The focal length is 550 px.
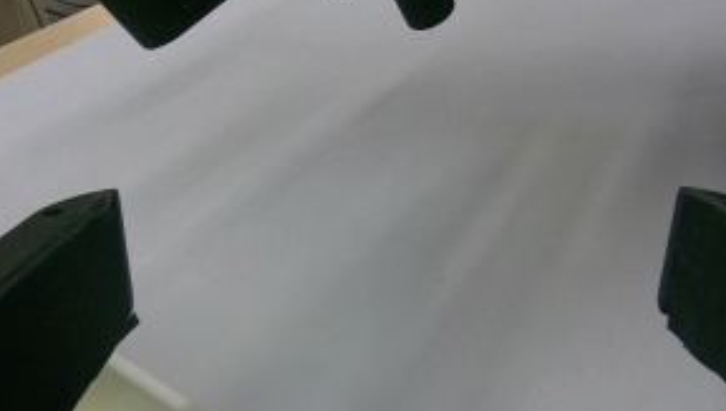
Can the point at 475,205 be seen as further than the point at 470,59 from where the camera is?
No

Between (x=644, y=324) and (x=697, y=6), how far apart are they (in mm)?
358

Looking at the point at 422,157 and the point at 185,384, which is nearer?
the point at 185,384

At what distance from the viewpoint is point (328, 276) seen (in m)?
0.254

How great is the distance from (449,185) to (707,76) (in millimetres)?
222

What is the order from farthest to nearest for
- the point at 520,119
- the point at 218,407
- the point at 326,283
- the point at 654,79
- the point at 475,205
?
the point at 654,79, the point at 520,119, the point at 475,205, the point at 326,283, the point at 218,407

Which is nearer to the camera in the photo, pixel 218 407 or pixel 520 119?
pixel 218 407

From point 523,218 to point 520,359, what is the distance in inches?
3.18

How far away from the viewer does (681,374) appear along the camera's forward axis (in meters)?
0.218

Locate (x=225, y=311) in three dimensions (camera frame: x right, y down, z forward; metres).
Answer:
(-0.060, 0.046, 0.240)

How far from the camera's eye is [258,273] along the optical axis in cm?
25.5

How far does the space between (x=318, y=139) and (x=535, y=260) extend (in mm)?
143

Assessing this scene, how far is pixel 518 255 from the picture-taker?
0.857 feet

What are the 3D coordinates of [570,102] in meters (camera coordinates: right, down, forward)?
(0.135, -0.068, 0.354)

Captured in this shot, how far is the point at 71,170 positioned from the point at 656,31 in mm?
434

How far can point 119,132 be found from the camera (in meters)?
0.338

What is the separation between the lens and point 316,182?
0.982 ft

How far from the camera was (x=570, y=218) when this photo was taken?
0.279 meters

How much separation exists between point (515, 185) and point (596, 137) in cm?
7.1

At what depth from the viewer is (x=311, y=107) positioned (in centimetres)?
35.4

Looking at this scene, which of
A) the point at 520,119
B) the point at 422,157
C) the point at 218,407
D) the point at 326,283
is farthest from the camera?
the point at 520,119

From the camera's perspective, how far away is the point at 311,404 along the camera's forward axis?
0.210 meters

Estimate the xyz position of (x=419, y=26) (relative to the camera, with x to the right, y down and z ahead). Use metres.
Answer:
(0.026, -0.081, 0.243)
